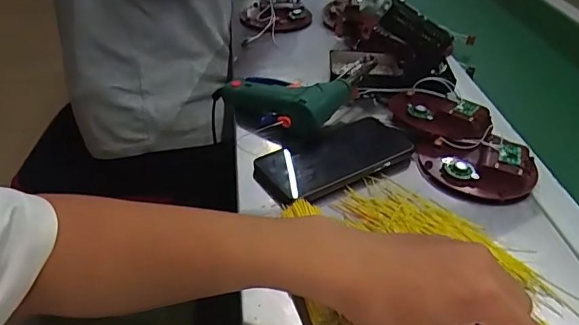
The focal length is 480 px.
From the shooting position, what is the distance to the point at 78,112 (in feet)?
2.696

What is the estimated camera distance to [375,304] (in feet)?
0.921

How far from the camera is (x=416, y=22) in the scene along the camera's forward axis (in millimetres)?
604

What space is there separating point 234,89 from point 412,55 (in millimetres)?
257

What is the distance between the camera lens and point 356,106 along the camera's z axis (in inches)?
24.97

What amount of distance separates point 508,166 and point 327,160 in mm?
186

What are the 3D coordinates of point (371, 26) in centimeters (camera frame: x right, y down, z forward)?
(11.8, -19.8, 69.3)

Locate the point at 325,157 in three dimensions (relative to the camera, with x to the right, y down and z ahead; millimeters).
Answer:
(40, -6, 529)

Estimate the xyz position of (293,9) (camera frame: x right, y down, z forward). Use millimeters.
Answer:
(6, -260, 809)

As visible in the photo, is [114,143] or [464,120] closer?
[464,120]

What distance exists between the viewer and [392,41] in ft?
2.227

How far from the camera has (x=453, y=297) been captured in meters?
0.270

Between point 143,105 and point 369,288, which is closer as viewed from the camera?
point 369,288

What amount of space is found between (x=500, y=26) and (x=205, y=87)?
84.8 centimetres

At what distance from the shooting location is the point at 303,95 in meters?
0.532

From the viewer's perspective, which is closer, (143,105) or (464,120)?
(464,120)

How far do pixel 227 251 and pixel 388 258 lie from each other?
101mm

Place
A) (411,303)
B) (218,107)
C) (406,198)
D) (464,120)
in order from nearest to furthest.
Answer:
1. (411,303)
2. (406,198)
3. (464,120)
4. (218,107)

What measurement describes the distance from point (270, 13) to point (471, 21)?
0.750 meters

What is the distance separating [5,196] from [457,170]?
403 mm

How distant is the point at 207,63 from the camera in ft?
2.611

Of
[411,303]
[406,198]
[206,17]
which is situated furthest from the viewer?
[206,17]

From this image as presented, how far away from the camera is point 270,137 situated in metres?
0.561
